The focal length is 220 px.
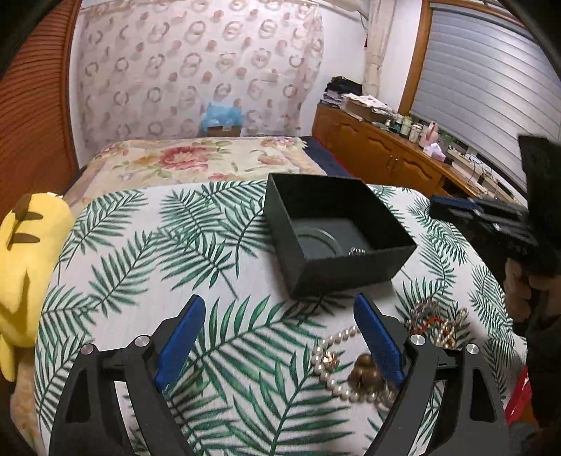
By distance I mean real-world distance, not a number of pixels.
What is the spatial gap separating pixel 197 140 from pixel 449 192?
1.586m

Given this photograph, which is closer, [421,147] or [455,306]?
[455,306]

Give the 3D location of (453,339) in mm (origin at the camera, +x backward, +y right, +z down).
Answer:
(-164, 196, 113)

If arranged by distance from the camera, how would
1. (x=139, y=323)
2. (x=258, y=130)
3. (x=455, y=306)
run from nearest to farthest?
(x=139, y=323) < (x=455, y=306) < (x=258, y=130)

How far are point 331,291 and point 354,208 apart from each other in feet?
0.450

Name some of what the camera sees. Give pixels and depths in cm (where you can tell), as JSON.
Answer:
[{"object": "leaf-print cloth", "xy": [147, 253], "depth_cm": 19.4}, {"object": "open black box", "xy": [336, 235], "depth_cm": 26.5}, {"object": "pearl strand", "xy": [331, 365]}, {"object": "yellow plush toy", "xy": [25, 274]}, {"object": "floral bedspread", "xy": [196, 158], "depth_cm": 98.3}, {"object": "wooden cabinet", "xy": [385, 154], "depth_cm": 137.1}]

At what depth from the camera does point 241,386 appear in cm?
12.7

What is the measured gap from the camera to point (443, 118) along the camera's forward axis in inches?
46.82

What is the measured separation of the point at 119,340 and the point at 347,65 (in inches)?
102.67

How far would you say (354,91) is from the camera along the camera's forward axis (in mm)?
1678

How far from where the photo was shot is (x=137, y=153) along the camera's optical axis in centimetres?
92.1

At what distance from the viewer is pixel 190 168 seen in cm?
90.3

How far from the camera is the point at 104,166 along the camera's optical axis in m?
0.754

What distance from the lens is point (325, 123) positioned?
193.1 centimetres

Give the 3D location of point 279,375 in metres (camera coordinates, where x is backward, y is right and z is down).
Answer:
(-0.137, -0.001, 0.101)

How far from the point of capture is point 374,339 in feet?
0.258

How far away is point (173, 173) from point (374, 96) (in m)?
1.977

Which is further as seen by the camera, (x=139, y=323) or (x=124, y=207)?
(x=124, y=207)
